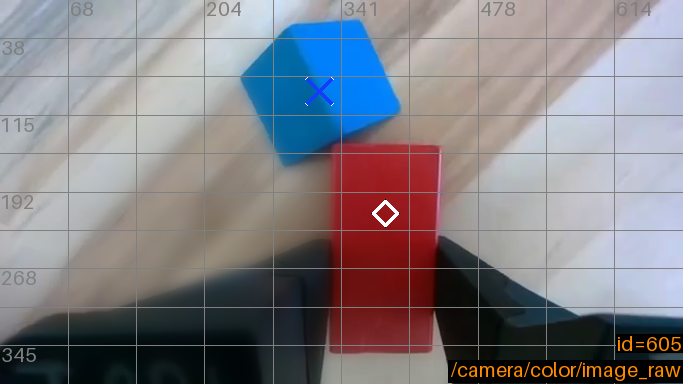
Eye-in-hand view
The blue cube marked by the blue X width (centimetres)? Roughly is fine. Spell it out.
Four centimetres
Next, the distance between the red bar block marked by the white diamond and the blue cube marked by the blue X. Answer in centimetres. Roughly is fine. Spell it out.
Four centimetres
